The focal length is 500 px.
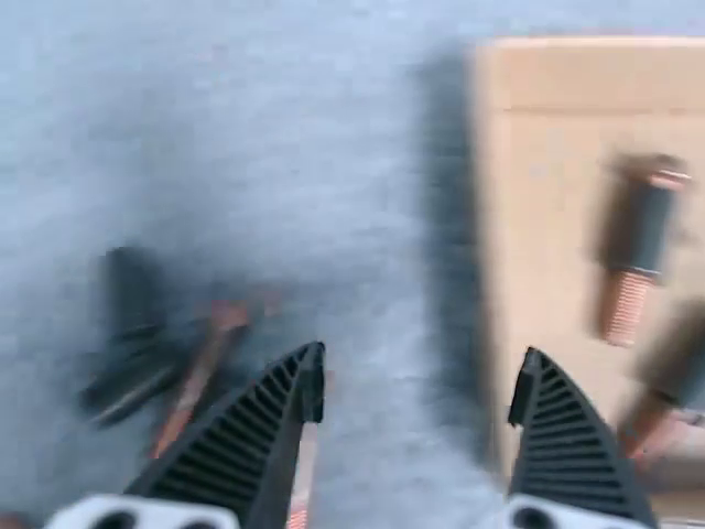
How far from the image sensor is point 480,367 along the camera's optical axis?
0.190 m

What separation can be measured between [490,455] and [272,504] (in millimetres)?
115

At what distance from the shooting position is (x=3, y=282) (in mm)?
210

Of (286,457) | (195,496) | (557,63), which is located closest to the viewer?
(195,496)

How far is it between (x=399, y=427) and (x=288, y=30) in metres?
0.184

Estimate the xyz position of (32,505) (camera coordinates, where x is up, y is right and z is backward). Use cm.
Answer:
(-9.1, -12.6, -18.6)

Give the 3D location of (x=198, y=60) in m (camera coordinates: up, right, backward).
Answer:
(0.095, -0.078, -0.232)

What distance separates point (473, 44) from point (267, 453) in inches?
7.98

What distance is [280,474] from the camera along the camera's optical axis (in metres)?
0.095

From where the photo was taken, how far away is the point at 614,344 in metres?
0.185

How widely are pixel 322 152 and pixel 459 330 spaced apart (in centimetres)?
9.6

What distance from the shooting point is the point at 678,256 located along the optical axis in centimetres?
19.5

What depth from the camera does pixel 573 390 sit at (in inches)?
3.96

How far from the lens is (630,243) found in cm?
18.7

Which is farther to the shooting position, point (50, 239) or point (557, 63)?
point (50, 239)

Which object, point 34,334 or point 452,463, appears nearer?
point 452,463

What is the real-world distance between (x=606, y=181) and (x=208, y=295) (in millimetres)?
169

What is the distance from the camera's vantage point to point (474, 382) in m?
0.188

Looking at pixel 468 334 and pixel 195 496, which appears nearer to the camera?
pixel 195 496

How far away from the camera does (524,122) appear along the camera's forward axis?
212 millimetres

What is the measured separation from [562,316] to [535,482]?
0.120m

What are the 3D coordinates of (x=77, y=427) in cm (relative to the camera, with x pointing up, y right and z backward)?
(-6.3, -11.1, -19.3)

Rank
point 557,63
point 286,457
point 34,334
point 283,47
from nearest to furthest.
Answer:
point 286,457 < point 557,63 < point 34,334 < point 283,47
